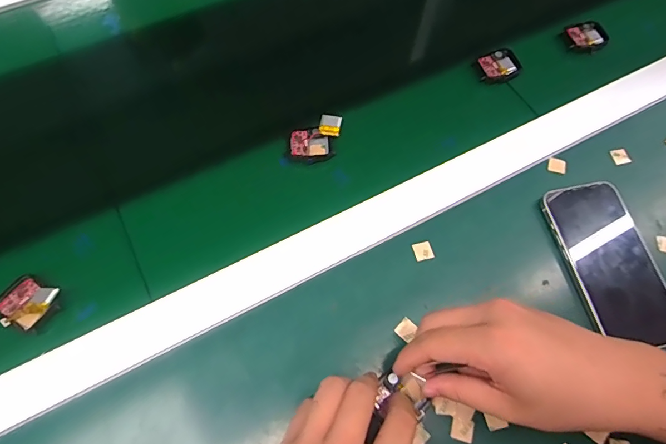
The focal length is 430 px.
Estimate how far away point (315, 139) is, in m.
0.399
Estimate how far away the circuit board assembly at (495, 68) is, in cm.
45.4
